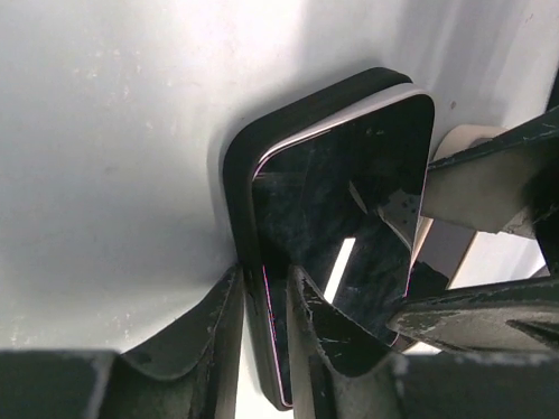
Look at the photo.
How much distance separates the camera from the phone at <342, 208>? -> roughly 147 millimeters
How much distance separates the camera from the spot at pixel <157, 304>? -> roughly 133 millimeters
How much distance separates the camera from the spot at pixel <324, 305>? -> roughly 105 millimeters
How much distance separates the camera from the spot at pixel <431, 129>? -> roughly 148 millimeters
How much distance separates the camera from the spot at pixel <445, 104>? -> roughly 197 millimeters
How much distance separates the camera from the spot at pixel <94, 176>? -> roughly 101 millimeters
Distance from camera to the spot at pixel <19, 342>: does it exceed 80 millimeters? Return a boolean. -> true
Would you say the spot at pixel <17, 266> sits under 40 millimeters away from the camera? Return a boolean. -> false
